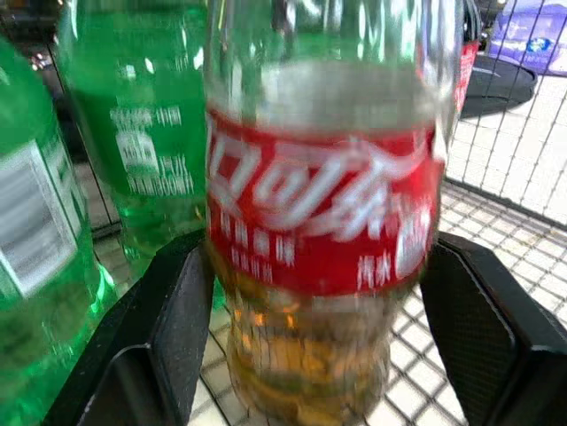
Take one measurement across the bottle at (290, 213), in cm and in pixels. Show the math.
True size: about 4.8 cm
Opposite edges: (206, 213), (438, 213)
Size in the image = 438 - 206 = 232 px
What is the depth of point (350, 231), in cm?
6.2
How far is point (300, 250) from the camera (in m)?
0.065
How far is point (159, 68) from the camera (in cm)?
9.9
